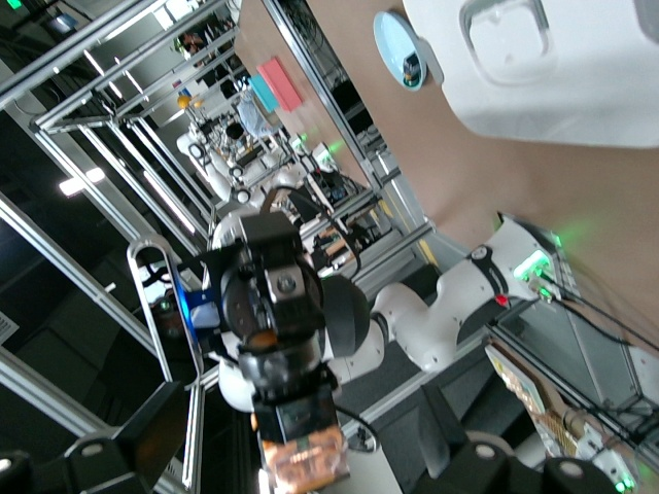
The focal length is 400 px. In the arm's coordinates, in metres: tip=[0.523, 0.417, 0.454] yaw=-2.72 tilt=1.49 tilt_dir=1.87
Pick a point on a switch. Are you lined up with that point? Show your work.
Switch: pixel (301, 446)
Where the gripper would land if lowered straight down: (305, 393)
Error right in the image ≈ 0.016 m
Error up in the image ≈ 0.003 m
Image right, in the arm's axes = (cos(yaw), sin(yaw)) = (cos(-2.72), sin(-2.72)) = (-0.912, -0.409)
Image up, in the arm's axes = (-sin(yaw), cos(yaw)) = (0.409, -0.912)
Move = error right × image right + error up × image up = 0.016 × (-0.912, -0.409) + 0.003 × (0.409, -0.912) = (-0.013, -0.009) m
Target = tip + move = (0.523, 0.417) + (-0.013, -0.009) = (0.510, 0.408) m
Length of the move = √((-0.013)² + (-0.009)²) = 0.016 m
Lined up (within 0.02 m)? 0.016 < 0.02, so yes
